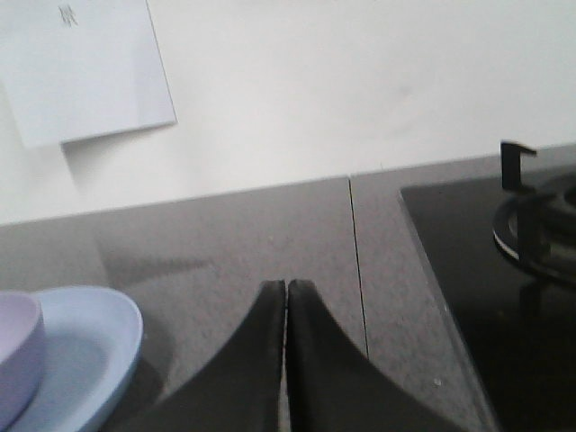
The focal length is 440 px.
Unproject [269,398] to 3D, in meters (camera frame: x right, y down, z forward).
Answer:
(-0.002, 0.029, 0.067)

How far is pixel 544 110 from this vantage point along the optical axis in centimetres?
61.7

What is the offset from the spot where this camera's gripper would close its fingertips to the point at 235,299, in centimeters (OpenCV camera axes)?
(-4.4, 5.5, 26.4)

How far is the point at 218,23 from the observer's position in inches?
23.61

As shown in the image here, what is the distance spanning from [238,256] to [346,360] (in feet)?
1.266

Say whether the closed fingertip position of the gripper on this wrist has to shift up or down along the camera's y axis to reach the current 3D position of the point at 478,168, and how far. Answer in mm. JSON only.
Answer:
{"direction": "up", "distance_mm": 71}

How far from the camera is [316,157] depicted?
65.8cm

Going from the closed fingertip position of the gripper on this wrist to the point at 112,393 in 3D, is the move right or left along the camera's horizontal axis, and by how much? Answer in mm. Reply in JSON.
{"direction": "left", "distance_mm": 100}

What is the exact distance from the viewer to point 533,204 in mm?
383

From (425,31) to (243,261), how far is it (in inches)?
15.17

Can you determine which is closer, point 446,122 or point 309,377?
point 309,377

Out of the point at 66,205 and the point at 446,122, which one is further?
the point at 66,205

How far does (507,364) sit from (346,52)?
0.453 meters

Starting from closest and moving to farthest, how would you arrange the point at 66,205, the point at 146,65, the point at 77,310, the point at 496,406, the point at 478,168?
the point at 496,406 < the point at 77,310 < the point at 478,168 < the point at 146,65 < the point at 66,205

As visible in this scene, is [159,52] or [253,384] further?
[159,52]

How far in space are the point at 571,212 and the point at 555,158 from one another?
0.268 m

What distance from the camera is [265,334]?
0.288 ft

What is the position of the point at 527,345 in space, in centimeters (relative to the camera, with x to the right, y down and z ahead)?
(14.6, 8.8, 27.2)

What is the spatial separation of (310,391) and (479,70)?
2.053ft

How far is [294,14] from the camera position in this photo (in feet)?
1.933

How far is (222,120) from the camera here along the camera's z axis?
0.648 metres

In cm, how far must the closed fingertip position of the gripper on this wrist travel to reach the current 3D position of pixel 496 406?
17.4

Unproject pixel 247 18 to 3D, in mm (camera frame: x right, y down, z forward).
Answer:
(-50, -242, 595)

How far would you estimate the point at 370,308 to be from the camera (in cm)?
33.6

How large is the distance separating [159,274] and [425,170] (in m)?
0.366

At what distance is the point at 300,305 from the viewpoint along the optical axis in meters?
0.100

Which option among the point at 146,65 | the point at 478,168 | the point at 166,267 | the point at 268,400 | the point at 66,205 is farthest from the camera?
the point at 66,205
